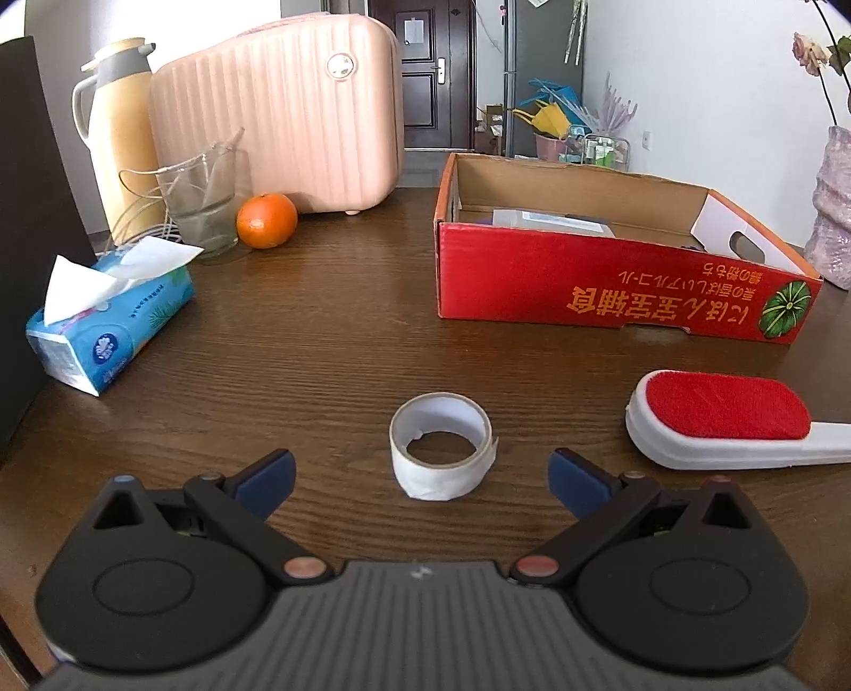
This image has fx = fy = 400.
Input: Tell me whether the bottle is left or right of the white tape roll in the image.
Output: left
Input: Does the white tape roll have a width above 2 centimetres? (yes/no)
Output: yes
Input: Relative to where the bottle is, is the white tape roll farther from the lens or closer to it?
Output: closer
Input: For the red cardboard box at (669, 267), the stationary target, which direction must the white tape roll be moved horizontally in the image?
Output: right
Input: As the image shows it, is the red cardboard box at (669, 267) left or right of the pink case at (323, 140)?
Output: right
